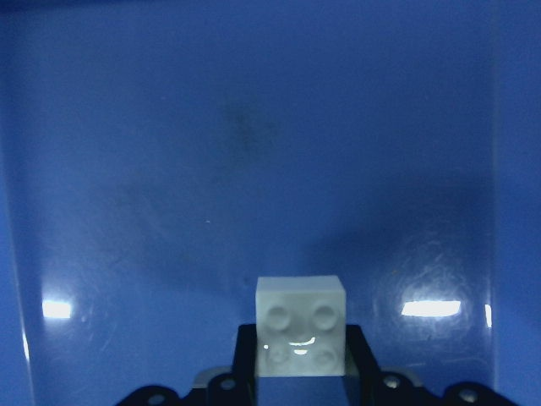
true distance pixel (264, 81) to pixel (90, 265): 4.3 in.
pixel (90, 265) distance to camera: 6.7 in.
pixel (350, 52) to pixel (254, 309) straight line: 4.5 in.
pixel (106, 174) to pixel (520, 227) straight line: 6.7 in.
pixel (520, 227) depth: 6.1 in.
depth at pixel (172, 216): 6.5 in.
